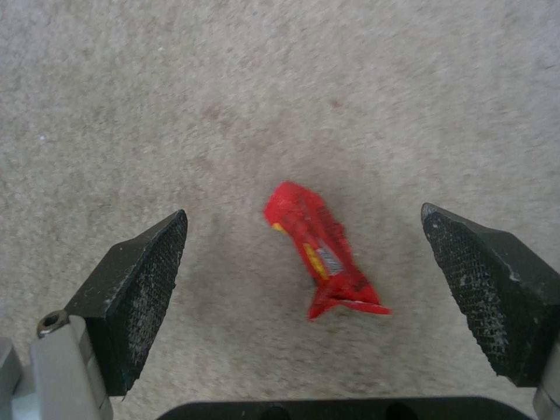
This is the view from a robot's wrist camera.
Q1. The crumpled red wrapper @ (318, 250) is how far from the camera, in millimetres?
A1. 164 mm

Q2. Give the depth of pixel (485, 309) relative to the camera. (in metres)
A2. 0.087 m

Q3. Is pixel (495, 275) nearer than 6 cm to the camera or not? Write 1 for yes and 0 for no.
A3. 0

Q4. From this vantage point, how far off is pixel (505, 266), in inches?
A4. 3.1 in

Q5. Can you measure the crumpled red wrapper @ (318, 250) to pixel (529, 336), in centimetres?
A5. 10.1 cm

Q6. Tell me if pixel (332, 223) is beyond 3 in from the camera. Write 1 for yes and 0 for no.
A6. 1

